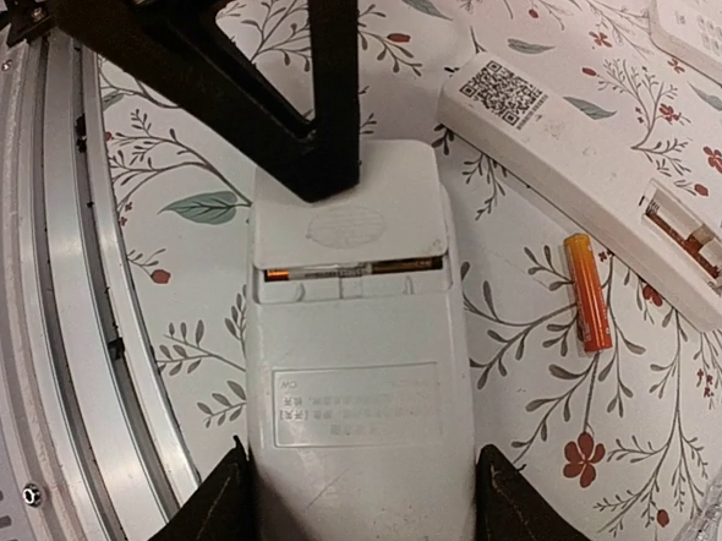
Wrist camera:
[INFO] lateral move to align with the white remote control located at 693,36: Right: 20.4 cm.
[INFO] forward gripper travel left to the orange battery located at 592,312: 4.6 cm.
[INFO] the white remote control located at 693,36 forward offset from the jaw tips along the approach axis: 15.2 cm.
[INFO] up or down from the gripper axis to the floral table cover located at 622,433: Down.
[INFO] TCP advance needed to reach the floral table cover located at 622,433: 1.9 cm.
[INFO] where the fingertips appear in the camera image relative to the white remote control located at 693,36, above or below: Below.
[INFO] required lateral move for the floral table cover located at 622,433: Right.
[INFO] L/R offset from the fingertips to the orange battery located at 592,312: Right: 8.0 cm.
